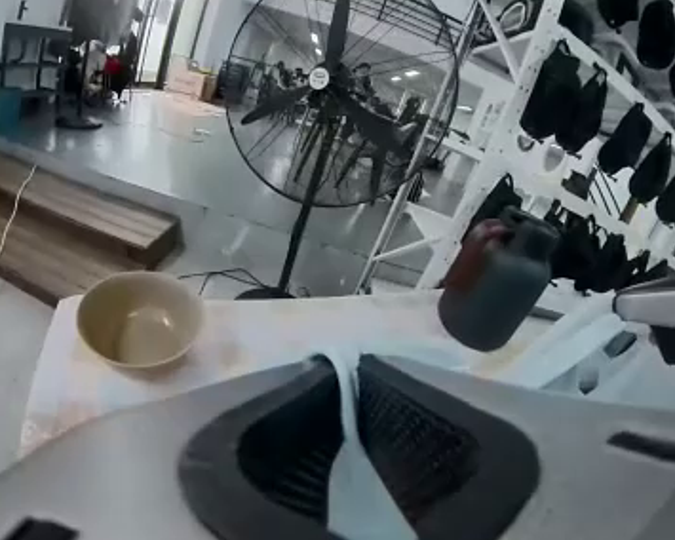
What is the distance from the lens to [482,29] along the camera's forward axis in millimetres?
896

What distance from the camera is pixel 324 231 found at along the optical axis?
184.4 centimetres

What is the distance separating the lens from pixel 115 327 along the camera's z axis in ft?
0.83

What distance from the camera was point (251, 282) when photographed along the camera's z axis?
152.0cm

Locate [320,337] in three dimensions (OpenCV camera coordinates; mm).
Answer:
(-22, 87, 373)

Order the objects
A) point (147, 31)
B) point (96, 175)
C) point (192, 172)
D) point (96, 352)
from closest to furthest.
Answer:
1. point (96, 352)
2. point (96, 175)
3. point (192, 172)
4. point (147, 31)

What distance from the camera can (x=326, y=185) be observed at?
3.249 feet

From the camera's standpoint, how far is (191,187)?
62.48 inches

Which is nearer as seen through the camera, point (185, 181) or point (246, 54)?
point (246, 54)

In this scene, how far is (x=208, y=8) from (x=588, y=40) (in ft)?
20.24

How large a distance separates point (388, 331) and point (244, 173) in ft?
6.47

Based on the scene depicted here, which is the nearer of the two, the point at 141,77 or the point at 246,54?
the point at 246,54

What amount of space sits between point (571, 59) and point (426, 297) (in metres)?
0.73

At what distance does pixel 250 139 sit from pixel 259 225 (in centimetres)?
63.9

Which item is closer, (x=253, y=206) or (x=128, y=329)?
(x=128, y=329)

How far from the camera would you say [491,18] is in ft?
2.48

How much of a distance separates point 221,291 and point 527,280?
131.8 cm

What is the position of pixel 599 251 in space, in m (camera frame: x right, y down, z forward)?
(0.927, -0.024, 0.811)

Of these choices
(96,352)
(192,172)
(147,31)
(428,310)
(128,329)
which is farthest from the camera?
(147,31)

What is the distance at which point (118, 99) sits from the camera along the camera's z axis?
2668mm

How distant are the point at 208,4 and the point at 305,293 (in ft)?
19.43

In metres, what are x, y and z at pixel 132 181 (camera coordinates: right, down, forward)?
(-1.181, -0.462, 1.392)

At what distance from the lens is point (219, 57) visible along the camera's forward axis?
4.40m
